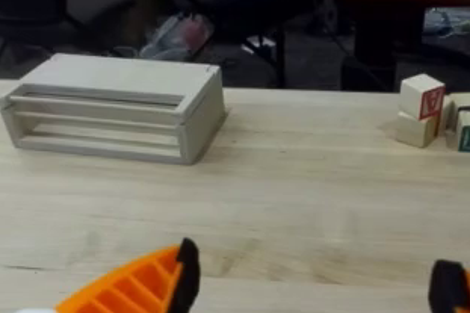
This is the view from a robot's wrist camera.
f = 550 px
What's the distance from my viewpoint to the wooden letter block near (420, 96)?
approx. 0.509 m
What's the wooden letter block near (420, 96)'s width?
approx. 0.041 m
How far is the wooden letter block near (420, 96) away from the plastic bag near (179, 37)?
approx. 2.609 m
